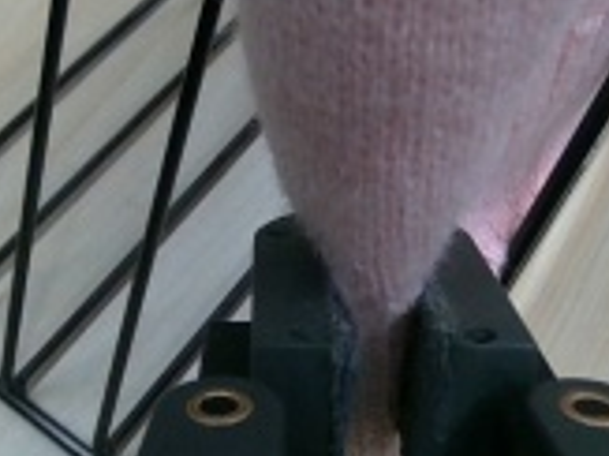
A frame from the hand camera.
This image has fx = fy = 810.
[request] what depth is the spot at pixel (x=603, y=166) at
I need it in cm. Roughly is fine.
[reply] 27cm
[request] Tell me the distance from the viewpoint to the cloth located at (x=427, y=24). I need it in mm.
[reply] 67mm
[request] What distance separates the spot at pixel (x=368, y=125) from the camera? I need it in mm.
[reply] 74mm
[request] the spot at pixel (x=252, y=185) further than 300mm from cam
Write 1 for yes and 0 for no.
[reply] 0
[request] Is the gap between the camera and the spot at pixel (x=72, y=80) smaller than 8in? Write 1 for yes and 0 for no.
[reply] 0
